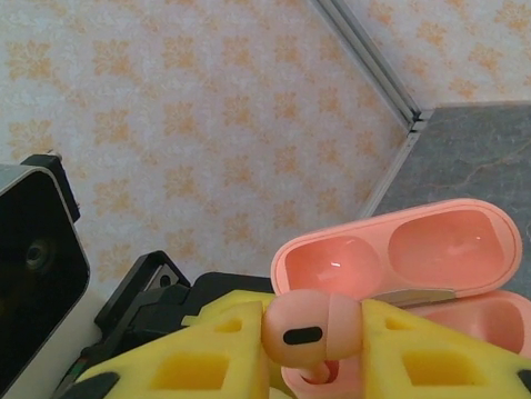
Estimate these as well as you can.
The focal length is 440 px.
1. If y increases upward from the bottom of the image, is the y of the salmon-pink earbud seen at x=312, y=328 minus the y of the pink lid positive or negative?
negative
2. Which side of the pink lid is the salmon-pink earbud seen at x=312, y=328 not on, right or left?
right
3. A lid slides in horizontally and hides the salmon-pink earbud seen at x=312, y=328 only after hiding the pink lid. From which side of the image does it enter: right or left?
right
